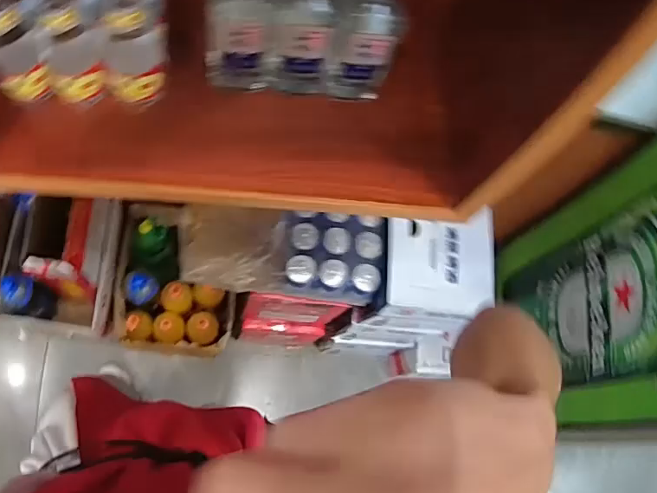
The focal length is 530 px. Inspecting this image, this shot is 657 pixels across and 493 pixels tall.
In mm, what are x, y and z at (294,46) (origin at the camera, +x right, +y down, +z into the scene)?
(-31, -232, 597)

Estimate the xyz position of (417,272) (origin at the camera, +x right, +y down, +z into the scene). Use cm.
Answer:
(17.9, 5.1, 105.6)

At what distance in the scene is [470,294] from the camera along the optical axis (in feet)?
3.576

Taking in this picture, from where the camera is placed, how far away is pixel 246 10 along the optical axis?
548 mm

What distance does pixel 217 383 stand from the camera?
5.366 ft

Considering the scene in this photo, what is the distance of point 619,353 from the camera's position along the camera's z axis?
3.452ft

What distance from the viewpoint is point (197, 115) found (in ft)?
2.234

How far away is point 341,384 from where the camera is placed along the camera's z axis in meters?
1.665

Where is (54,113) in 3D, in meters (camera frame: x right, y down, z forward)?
(-0.348, -0.175, 0.607)

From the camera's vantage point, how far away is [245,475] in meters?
0.123

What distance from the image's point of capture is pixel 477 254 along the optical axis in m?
1.085

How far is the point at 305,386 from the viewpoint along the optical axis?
5.564 feet
